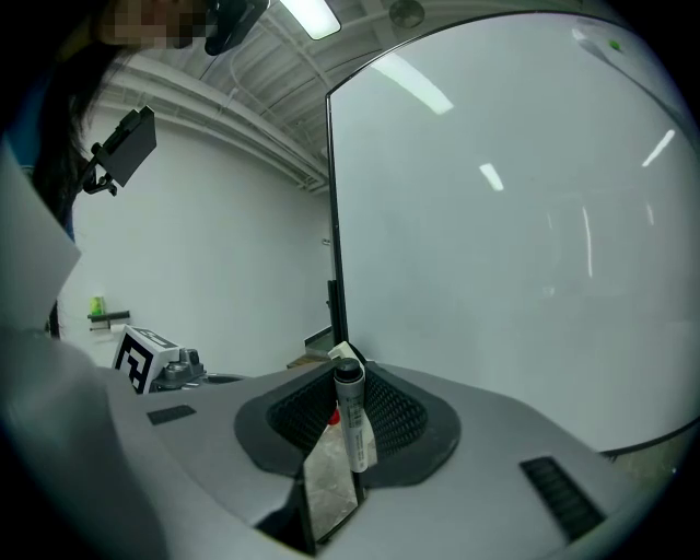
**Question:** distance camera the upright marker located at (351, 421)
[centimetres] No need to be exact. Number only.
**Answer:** 9

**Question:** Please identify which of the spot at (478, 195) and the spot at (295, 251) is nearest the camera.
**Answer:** spot at (478, 195)

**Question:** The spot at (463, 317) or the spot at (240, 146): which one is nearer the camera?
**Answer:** spot at (463, 317)

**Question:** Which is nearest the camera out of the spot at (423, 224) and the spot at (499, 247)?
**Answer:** spot at (499, 247)

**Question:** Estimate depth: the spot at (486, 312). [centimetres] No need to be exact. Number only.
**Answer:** 18

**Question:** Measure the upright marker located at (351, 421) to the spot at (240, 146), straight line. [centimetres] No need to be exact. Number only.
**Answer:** 207

